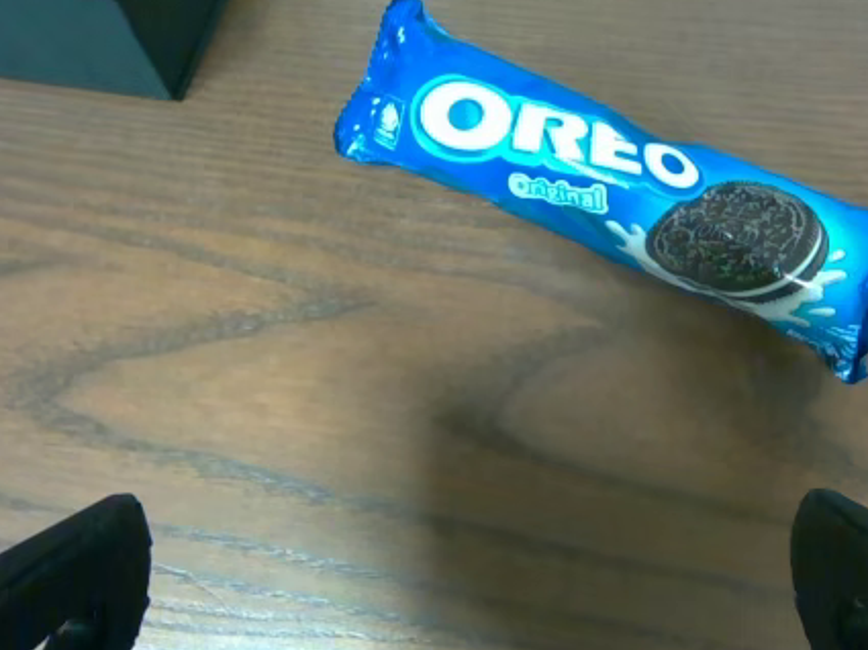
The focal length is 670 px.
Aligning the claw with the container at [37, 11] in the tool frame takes 142 millimetres left and 68 millimetres up.
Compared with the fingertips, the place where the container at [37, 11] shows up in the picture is higher.
